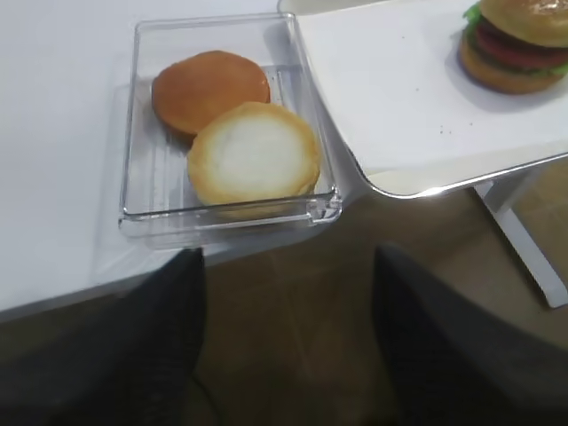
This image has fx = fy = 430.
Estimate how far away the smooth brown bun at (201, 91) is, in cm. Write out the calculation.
Actual size ~ 9.4 cm
Opposite edges: (156, 112), (258, 66)
Apparent size = sqrt((258 - 156)**2 + (112 - 66)**2) = 112 px
Depth = focal length * actual size / apparent size = 430 * 9.4 / 112 = 36.1 cm
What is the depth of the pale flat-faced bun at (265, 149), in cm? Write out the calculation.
Actual size ~ 9.2 cm
Opposite edges: (187, 158), (317, 144)
Apparent size = sqrt((317 - 187)**2 + (158 - 144)**2) = 131 px
Depth = focal length * actual size / apparent size = 430 * 9.2 / 131 = 30.2 cm
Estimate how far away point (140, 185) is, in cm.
33.0
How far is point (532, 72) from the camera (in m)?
0.368
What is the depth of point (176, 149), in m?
0.347
